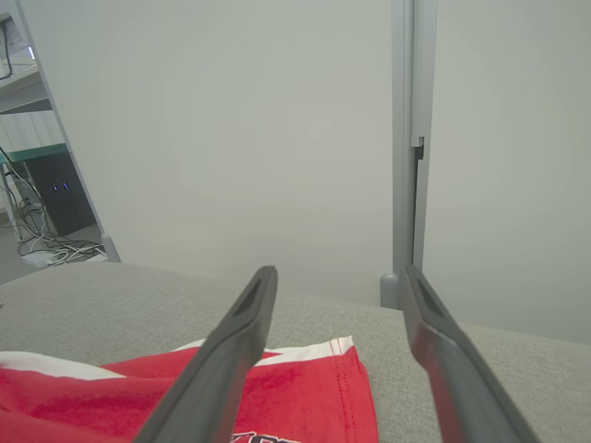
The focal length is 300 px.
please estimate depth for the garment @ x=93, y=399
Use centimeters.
About 18.7 centimeters.

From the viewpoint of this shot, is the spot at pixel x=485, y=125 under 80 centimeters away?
Yes.

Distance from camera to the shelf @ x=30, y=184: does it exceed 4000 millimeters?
No.

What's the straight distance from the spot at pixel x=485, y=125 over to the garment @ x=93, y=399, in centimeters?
About 52.1 centimeters.

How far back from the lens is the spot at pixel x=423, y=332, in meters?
About 0.078 meters.

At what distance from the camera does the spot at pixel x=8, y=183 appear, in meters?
About 1.816 meters.

